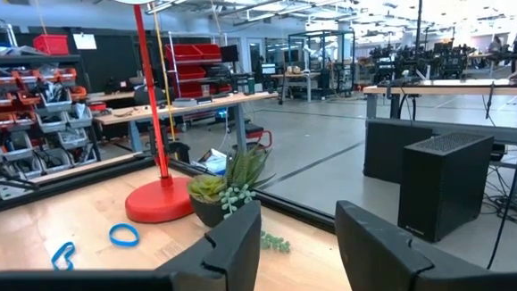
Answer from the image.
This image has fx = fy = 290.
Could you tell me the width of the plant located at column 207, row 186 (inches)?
2.3 in
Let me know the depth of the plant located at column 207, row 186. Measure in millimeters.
437 mm
